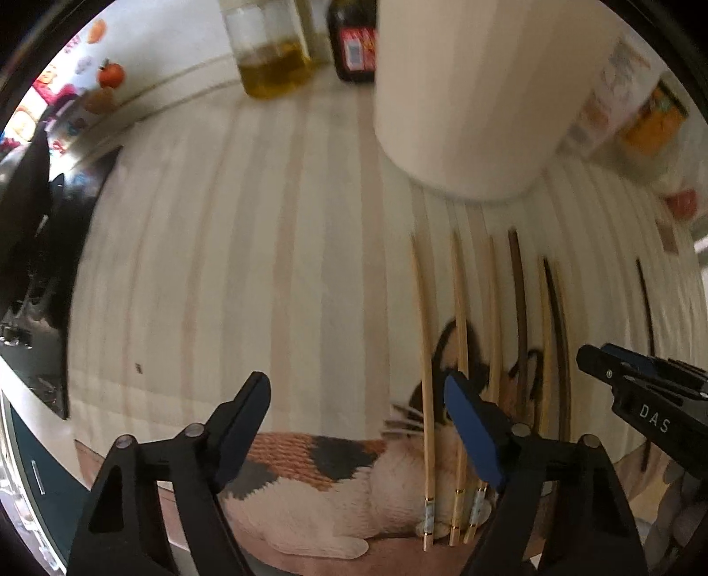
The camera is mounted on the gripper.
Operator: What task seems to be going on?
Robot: Picking up or sorting chopsticks
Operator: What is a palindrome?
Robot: A palindrome is a word or phrase that reads the same forwards and backwards.
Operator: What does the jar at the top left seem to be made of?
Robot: It seems to be made of clear glass.
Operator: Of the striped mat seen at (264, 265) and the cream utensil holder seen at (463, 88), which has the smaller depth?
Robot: the cream utensil holder
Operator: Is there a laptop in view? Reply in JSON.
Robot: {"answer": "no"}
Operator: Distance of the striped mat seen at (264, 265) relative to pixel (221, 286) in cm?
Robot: around 3.8 centimetres
